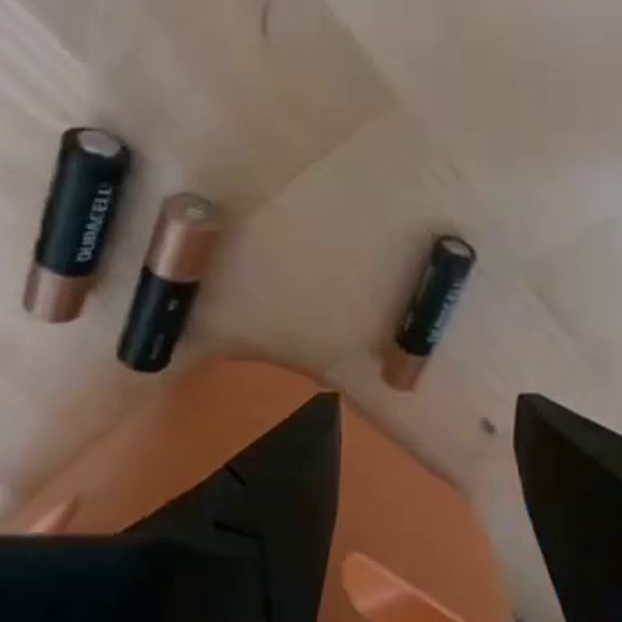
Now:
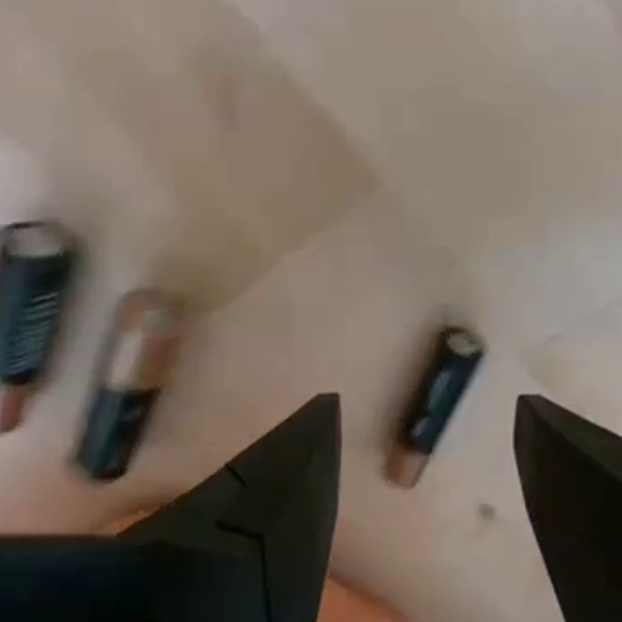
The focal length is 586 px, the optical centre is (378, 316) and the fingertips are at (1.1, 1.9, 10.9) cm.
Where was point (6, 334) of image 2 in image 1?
[68, 227]
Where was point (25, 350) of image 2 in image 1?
[86, 242]
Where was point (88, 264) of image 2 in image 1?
[141, 167]
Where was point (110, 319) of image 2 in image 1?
[157, 218]
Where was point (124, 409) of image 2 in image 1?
[167, 301]
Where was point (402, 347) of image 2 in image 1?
[405, 254]
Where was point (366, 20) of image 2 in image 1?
out of view
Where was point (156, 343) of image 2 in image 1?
[197, 240]
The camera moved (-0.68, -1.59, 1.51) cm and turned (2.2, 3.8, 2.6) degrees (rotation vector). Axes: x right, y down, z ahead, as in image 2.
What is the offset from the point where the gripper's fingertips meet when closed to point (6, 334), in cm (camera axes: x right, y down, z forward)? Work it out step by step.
Match in image 1: (68, 227)
Lens distortion: small
With the camera's turn undone = (68, 227) rotated by (-2.2, -3.8, -2.6) degrees = (15, 262)
Shift in y = 262 - 334 = -72 px
Pixels from centre = 262 - 316 = -54 px
Depth = (focal length * move down - pixels from centre * move ahead) / shift = (586 * (-1.59) - (-54) * 1.51) / (-72) = (-931.74 - (-81.54)) / (-72) = -850.2 / (-72) = 11.8 cm
Right of the camera = (x - centre x) * depth / focal length = (6 - 378) * 11.8 / 586 = -7.5 cm
Down from the camera = (y - centre y) * depth / focal length = (334 - 316) * 11.8 / 586 = 0.4 cm
Offset = (right, down, depth) - fingertips = (-7.5, 0.4, 11.8) - (1.1, 1.9, 10.9) = (-8.6, -1.5, 0.9) cm
If I closed now, would that point be between the fingertips? no
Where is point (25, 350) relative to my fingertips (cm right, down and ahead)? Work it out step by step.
Match in image 1: (86, 242)
Lens distortion: small
With the camera's turn undone = (86, 242) rotated by (-2.2, -3.8, -2.6) degrees = (34, 277)
Shift in y = 277 - 350 = -73 px
Pixels from centre = 277 - 316 = -39 px
Depth = (focal length * move down - pixels from centre * move ahead) / shift = (586 * (-1.59) - (-39) * 1.51) / (-73) = (-931.74 - (-58.89)) / (-73) = -872.85 / (-73) = 12.0 cm
Right of the camera = (x - centre x) * depth / focal length = (25 - 378) * 12.0 / 586 = -7.2 cm
Down from the camera = (y - centre y) * depth / focal length = (350 - 316) * 12.0 / 586 = 0.7 cm
Offset = (right, down, depth) - fingertips = (-7.2, 0.7, 12.0) - (1.1, 1.9, 10.9) = (-8.3, -1.2, 1.1) cm
If I closed now, would that point be between the fingertips? no
